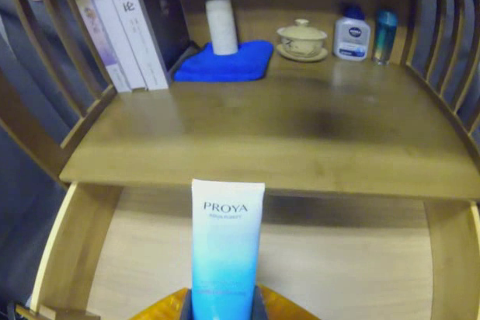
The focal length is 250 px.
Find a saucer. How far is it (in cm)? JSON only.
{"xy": [314, 58], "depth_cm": 33.9}
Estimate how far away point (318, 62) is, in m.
0.358
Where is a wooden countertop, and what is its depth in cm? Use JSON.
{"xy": [297, 134], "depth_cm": 25.4}
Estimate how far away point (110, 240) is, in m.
0.344
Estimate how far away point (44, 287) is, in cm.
20.7
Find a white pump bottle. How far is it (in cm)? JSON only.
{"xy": [220, 16], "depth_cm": 31.3}
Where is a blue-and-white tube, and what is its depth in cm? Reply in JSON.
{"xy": [225, 266], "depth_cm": 11.8}
